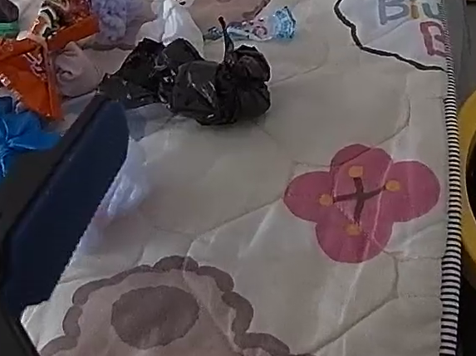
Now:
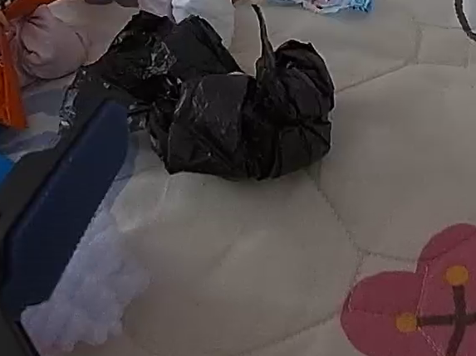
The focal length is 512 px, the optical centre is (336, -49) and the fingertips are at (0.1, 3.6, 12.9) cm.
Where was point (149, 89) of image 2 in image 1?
[154, 81]
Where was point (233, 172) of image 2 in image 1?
[211, 114]
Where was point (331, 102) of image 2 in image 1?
[268, 77]
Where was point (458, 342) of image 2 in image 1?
[361, 209]
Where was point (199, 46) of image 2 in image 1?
[185, 52]
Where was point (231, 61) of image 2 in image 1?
[205, 63]
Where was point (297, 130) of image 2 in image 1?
[249, 92]
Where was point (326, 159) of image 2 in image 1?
[267, 114]
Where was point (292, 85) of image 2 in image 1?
[246, 64]
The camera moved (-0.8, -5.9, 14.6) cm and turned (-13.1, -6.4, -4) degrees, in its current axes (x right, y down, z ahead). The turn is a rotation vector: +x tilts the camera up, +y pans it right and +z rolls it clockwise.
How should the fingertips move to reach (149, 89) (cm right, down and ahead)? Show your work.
Match in image 1: (154, 81)
Lens distortion: noticeable, but triangulation still works here
Corrected for the turn = (154, 81) rotated by (13.1, 6.4, 4) degrees = (216, -51)
Disparity in y = -51 - 89 = -140 px
Pixels from centre = -51 - (-49) = -2 px
Depth = (focal length * move down - pixels from centre * move ahead) / disparity = (512 * (-5.9) - (-2) * 14.6) / (-140) = (-3020.8 - (-29.2)) / (-140) = -2991.6 / (-140) = 21.4 cm
Right of the camera ≈ -8.4 cm
Down from the camera ≈ 6.2 cm
Offset = (right, down, depth) - fingertips = (-8.4, 6.2, 21.4) - (0.1, 3.6, 12.9) = (-8.5, 2.6, 8.5) cm
Between the fingers? no
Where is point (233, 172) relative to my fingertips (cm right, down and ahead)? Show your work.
Match in image 1: (211, 114)
Lens distortion: noticeable, but triangulation still works here
Corrected for the turn = (211, 114) rotated by (13.1, 6.4, 4) degrees = (268, -17)
Disparity in y = -17 - 172 = -189 px
Pixels from centre = -17 - (-49) = 32 px
Depth = (focal length * move down - pixels from centre * move ahead) / disparity = (512 * (-5.9) - 32 * 14.6) / (-189) = (-3020.8 - 467.2) / (-189) = -3488 / (-189) = 18.5 cm
Right of the camera ≈ -4.1 cm
Down from the camera ≈ 8.7 cm
Offset = (right, down, depth) - fingertips = (-4.1, 8.7, 18.5) - (0.1, 3.6, 12.9) = (-4.2, 5.1, 5.6) cm
Between the fingers? no
